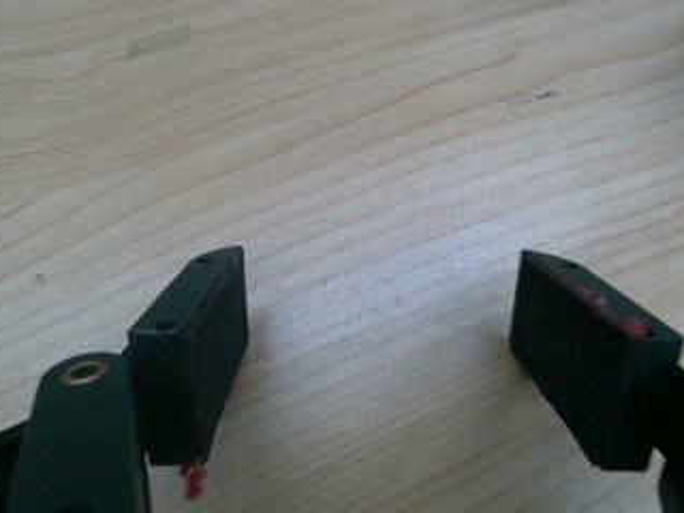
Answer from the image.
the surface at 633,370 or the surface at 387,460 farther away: the surface at 387,460
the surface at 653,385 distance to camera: 6.3 cm
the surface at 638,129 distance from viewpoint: 14.2 cm
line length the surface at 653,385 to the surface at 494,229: 6.5 cm
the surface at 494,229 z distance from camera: 12.3 cm
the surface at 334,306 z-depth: 11.1 cm
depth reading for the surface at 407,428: 9.8 cm
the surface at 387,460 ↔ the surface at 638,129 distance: 12.5 cm
